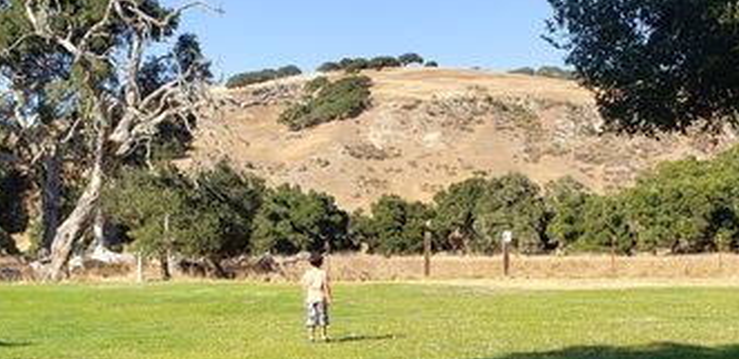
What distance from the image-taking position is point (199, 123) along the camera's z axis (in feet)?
151

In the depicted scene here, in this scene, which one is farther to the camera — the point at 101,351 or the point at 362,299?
the point at 362,299

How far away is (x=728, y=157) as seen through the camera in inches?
2701

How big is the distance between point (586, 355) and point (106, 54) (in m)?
38.7

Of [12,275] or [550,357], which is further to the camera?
[12,275]

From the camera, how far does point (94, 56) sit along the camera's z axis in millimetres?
46537

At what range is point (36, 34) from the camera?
47432 millimetres

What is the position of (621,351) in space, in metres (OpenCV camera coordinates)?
(3.58, 2.46, 15.67)

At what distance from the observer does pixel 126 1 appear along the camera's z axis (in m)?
48.0

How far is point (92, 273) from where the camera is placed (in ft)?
157

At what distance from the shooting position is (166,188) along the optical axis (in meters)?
50.2

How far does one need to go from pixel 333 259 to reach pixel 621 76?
43.2m

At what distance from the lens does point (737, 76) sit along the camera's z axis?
10.6 metres

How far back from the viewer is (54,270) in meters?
43.9

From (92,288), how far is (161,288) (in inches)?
92.0

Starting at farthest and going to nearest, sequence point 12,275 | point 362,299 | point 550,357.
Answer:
point 12,275
point 362,299
point 550,357

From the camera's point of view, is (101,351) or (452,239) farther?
(452,239)

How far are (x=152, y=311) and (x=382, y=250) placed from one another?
1706 inches

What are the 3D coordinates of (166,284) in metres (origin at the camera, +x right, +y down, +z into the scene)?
(-7.65, 3.95, 40.10)

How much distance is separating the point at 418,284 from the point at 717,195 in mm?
26772

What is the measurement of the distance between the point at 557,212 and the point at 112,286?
35.8 m

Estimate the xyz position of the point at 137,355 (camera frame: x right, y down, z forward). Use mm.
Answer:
(-3237, 2459, 14765)

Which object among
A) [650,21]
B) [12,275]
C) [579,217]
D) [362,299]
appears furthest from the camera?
[579,217]
